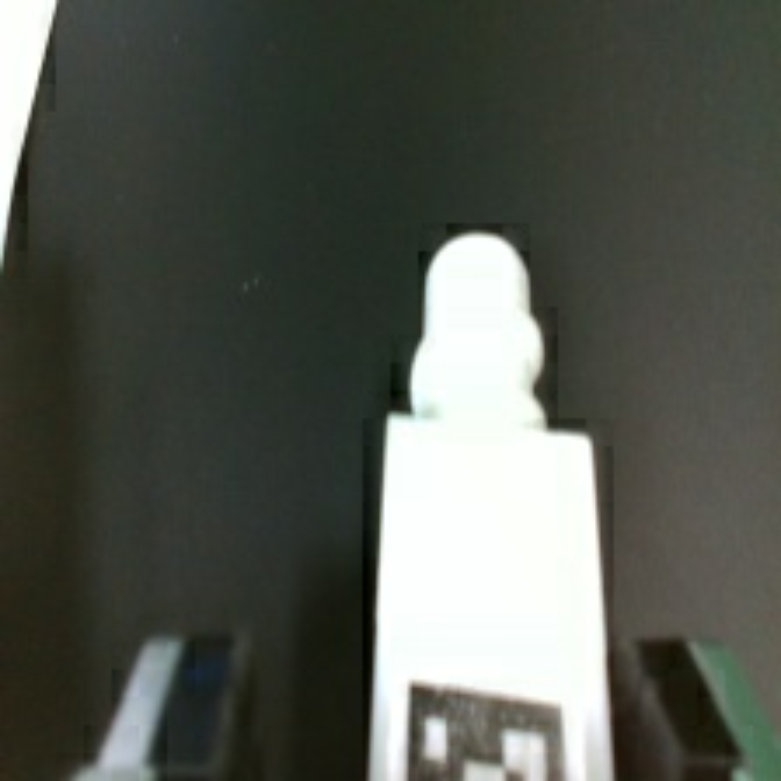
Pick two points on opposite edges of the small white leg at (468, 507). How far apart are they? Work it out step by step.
Real size ≈ 3.0 cm
Edges: (381, 507), (597, 507)
Apparent size = 597 - 381 = 216 px
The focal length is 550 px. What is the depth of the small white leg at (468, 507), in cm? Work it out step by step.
Distance from the camera = focal length * real size / apparent size = 550 * 3.0 / 216 = 7.6 cm
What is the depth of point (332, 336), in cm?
12.3
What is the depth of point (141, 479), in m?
0.113
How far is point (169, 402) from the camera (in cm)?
11.8
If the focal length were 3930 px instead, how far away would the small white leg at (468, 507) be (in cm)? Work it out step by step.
Distance from the camera = focal length * real size / apparent size = 3930 * 3.0 / 216 = 54.6 cm
